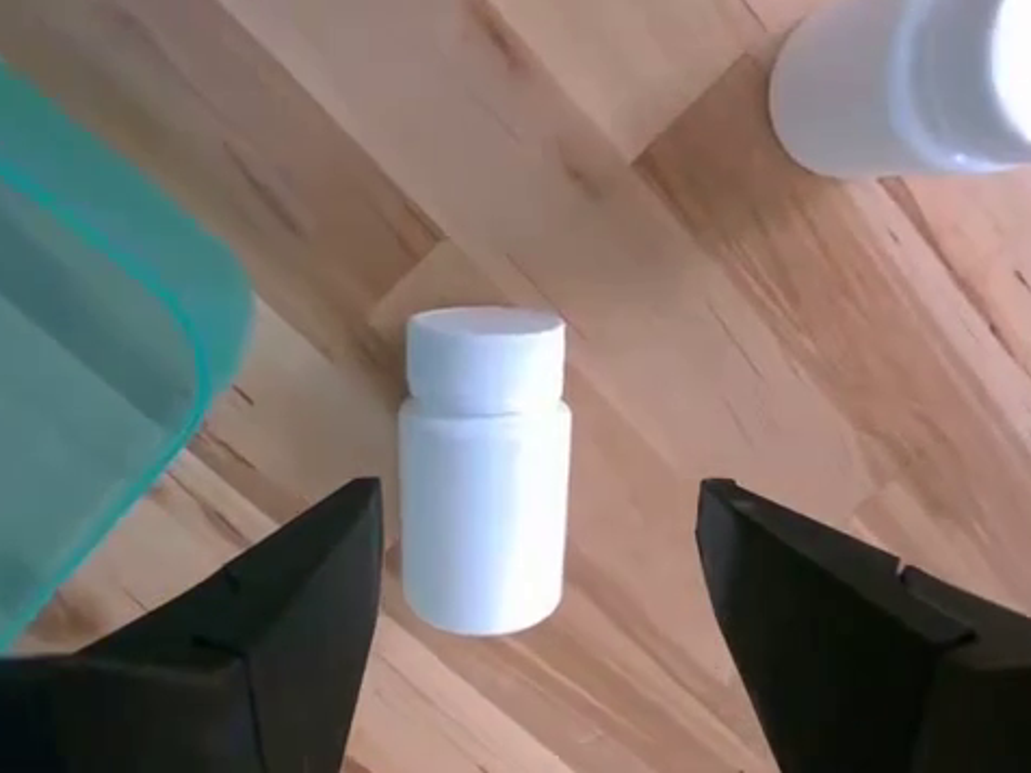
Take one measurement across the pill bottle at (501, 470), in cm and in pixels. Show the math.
Actual size ≈ 3.9 cm
Endpoints: (399, 470), (568, 470)
Apparent size = 568 - 399 = 169 px
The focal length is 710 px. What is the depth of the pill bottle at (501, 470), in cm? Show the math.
Depth = focal length · actual size / apparent size = 710 · 3.9 / 169 = 16.4 cm
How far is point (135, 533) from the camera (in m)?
0.192
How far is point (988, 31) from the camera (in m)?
0.104
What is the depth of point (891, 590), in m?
0.070
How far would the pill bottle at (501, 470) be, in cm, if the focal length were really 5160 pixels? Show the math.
Depth = focal length · actual size / apparent size = 5160 · 3.9 / 169 = 119.1 cm
